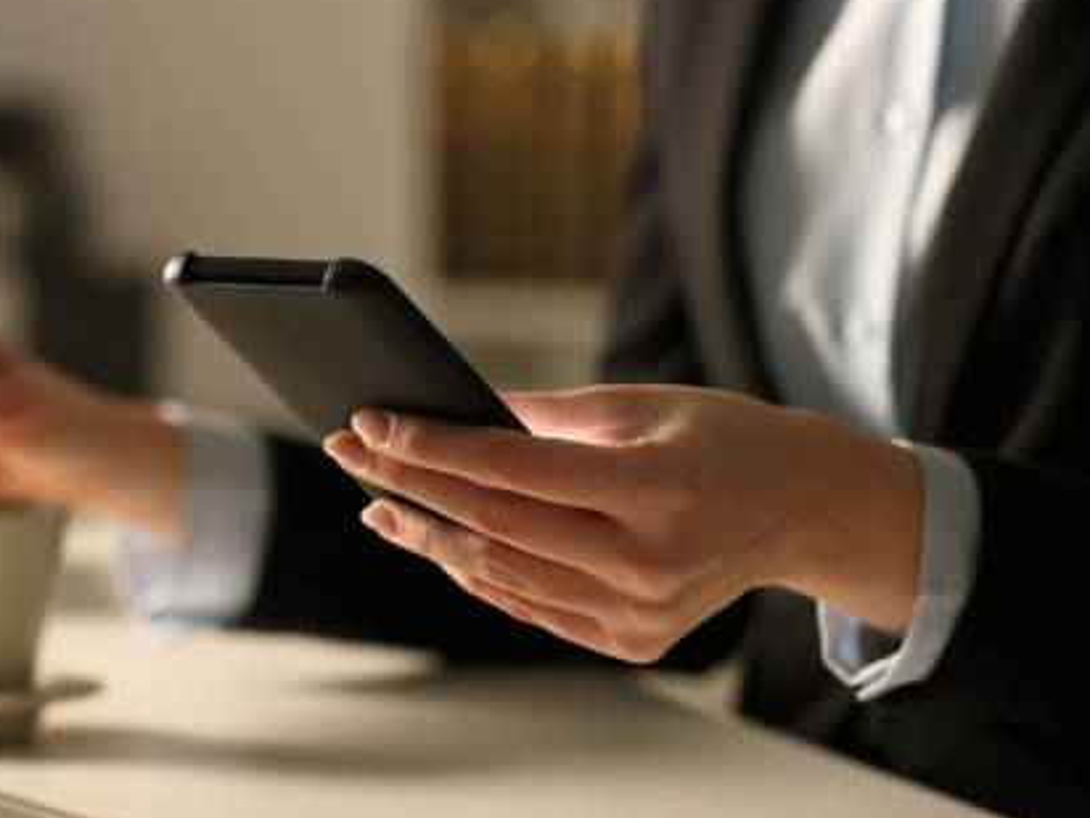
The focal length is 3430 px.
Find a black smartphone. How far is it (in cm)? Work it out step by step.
Position in the image: (334, 340)
Edges: (165, 266), (522, 427)
Span in pixels = √((522 - 165)² + (427 - 266)²) = 392 px
Actual span ≈ 14.0 cm
Distance from the camera = focal length · actual span / span in pixels = 3430 · 14.0 / 392 = 122.5 cm
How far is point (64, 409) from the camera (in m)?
1.738
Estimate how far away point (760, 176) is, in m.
1.850
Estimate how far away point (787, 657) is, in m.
1.862
